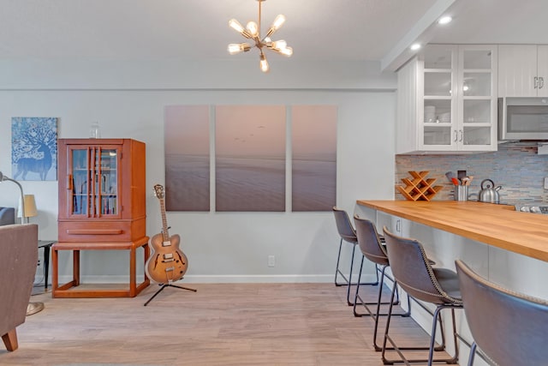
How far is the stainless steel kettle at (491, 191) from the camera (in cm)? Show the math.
Opposite edges: (491, 179), (487, 202)
Real span: about 24.8 cm
Span in pixels = sqrt((491 - 487)^2 + (202 - 179)^2) = 23 px
Focal length: about 310 px
Distance from the camera = focal length * real span / span in pixels = 310 * 24.8 / 23 = 334.3 cm
